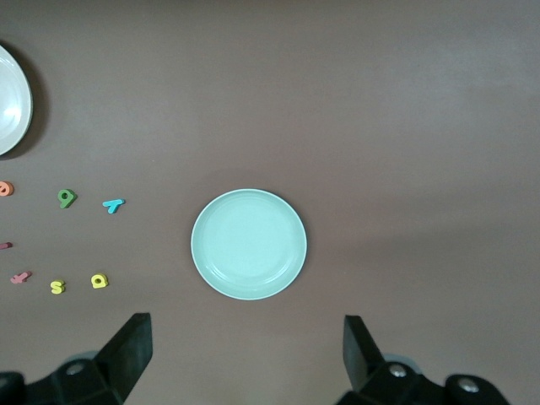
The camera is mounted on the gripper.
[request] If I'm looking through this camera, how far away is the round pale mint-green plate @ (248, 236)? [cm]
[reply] 57.9
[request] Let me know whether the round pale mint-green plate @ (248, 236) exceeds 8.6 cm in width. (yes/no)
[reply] yes
